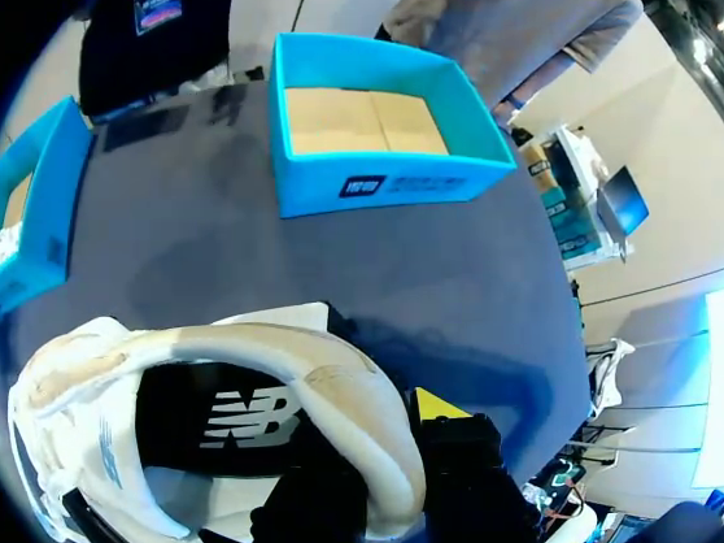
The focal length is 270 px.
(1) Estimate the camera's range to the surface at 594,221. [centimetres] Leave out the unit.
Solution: 95.8
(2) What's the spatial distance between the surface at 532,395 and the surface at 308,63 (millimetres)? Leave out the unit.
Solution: 804
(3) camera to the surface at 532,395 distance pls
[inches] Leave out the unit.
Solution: 17.8
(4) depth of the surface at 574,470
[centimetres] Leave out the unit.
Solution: 63.8
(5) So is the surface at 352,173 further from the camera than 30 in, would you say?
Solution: No.
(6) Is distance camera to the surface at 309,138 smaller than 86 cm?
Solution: Yes.
